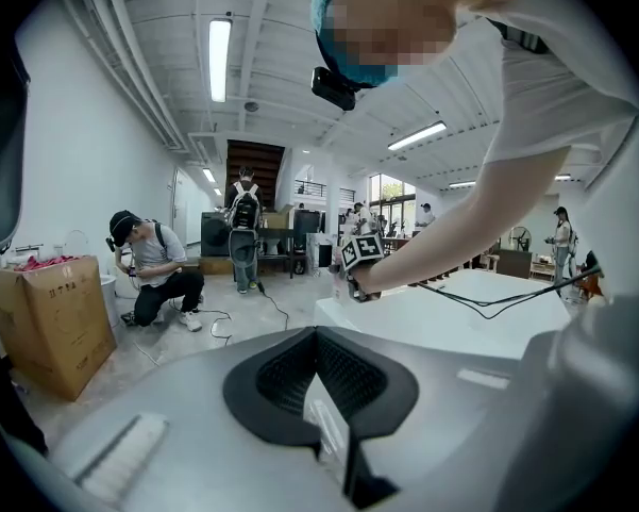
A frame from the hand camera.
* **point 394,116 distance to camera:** 6.9 feet.
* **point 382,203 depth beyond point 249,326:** 11.7 feet.
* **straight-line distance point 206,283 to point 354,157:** 13.7 feet.
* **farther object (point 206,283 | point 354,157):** Point 354,157.
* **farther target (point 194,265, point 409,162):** Point 409,162.
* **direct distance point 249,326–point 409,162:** 16.9 feet.
